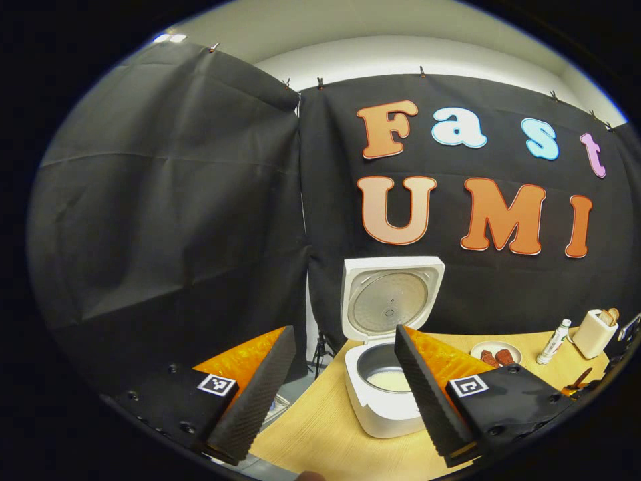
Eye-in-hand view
Prompt: How far are the spot at pixel (297, 206) and the rice cooker at (384, 395) from each other (centimeters)? A rough figure will do. Return JSON.
Response: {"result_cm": 90}

Prompt: Give me the depth of the rice cooker at (384, 395). Measure in centimeters. A rough figure will do. Return JSON.
Response: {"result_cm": 29}

Prompt: Say the depth of the spot at pixel (297, 206). Measure in centimeters. A rough figure will do. Return JSON.
Response: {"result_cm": 100}

Prompt: Which sits further from the lens, the spot at pixel (290, 113) or the spot at pixel (455, 308)? Return JSON.
Response: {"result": "spot at pixel (290, 113)"}

Prompt: Tell me the distance from the viewpoint to the spot at pixel (375, 367). Measure in centimeters. A rough figure will do. Return JSON.
Response: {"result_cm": 46}

Prompt: How far off is the spot at pixel (290, 113) from the spot at pixel (278, 97) (centimeters)? A rough figure will do. Return JSON.
Response: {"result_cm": 13}

Prompt: What is the distance between the camera and the spot at pixel (313, 222) (centimeters)? A rough figure will do. Return JSON.
Response: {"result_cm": 101}

